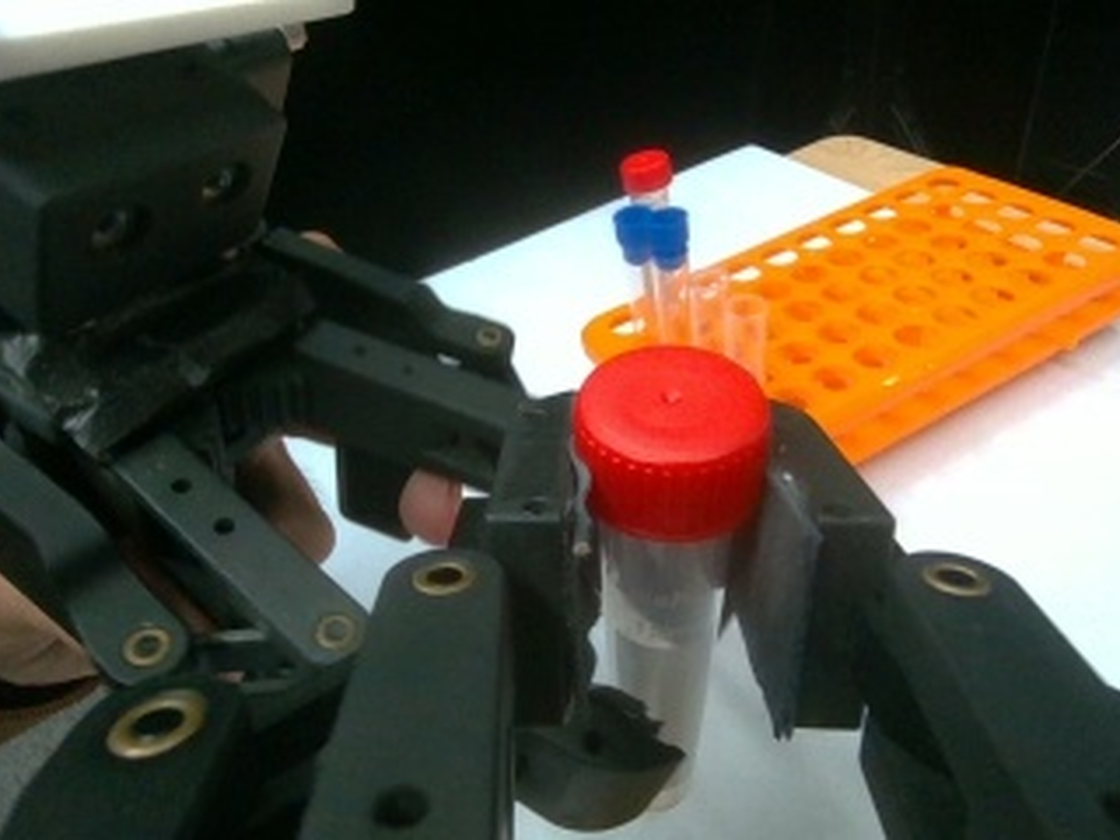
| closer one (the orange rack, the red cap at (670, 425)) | the red cap |
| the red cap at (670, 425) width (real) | 2.2 centimetres |
